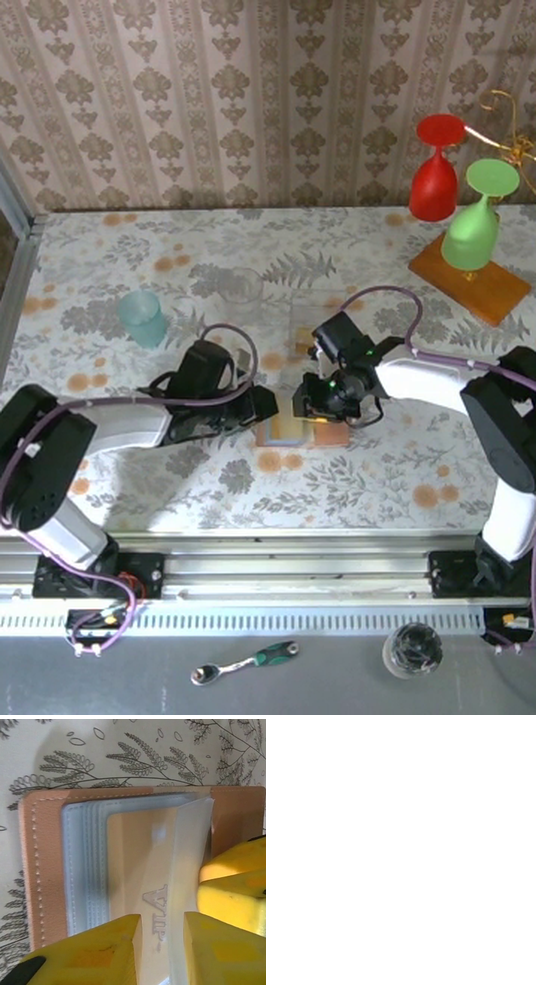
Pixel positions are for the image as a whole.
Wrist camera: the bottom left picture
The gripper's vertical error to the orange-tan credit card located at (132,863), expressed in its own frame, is 13 mm up.
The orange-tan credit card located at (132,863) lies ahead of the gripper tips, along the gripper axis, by 20 mm.
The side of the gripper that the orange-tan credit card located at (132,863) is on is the left.
